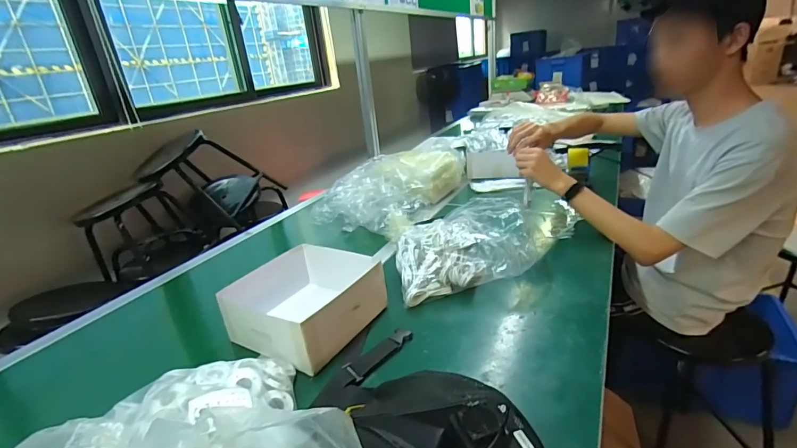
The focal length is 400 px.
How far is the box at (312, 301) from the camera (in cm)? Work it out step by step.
Edges: (216, 298), (388, 298)
Actual span: about 30.2 cm
Span in pixels = 388 - 216 = 172 px
Depth = focal length * actual span / span in pixels = 400 * 30.2 / 172 = 70.2 cm
